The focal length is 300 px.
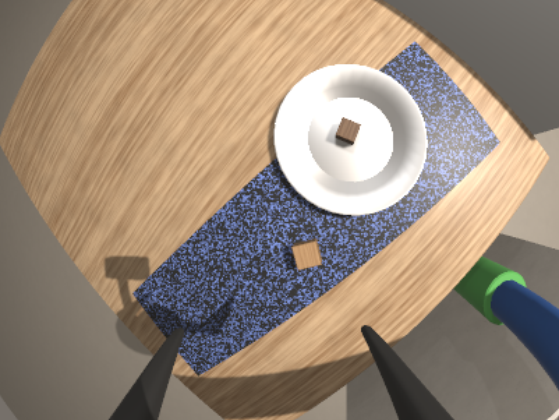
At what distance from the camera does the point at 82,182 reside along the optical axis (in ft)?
1.711

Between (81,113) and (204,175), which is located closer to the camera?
(204,175)

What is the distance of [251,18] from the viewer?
442 mm

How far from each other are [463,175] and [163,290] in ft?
1.764

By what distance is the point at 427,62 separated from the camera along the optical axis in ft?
1.296

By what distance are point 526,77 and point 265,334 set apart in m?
0.664

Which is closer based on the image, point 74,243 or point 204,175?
point 204,175

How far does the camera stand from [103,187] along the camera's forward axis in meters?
0.511

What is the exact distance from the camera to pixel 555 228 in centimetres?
108.1

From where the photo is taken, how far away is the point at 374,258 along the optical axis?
42.8cm

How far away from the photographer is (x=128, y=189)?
49.9 centimetres

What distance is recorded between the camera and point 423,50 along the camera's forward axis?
0.395 m

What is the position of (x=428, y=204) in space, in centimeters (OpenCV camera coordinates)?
(22.2, -1.1, 40.9)

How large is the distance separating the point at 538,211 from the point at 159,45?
65.52 inches

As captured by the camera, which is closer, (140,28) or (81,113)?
(140,28)

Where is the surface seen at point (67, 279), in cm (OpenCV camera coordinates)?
(-143.6, 45.6, 163.0)

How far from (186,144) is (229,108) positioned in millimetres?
94
